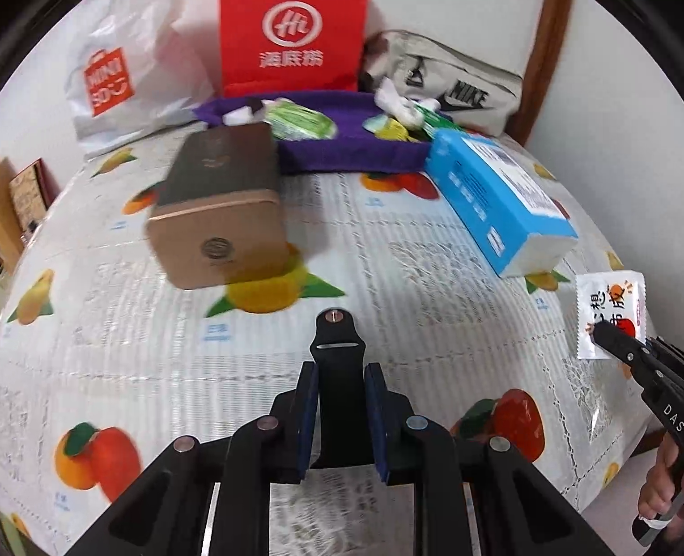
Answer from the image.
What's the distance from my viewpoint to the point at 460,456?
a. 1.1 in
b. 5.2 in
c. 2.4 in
c
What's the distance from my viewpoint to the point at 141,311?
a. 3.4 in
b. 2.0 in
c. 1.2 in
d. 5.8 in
d
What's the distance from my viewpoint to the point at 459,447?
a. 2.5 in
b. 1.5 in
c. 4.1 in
a
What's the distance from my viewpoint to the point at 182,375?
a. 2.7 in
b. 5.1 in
b
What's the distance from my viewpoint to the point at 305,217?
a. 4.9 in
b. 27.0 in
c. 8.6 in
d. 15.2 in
c
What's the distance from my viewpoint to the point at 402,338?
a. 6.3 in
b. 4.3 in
a
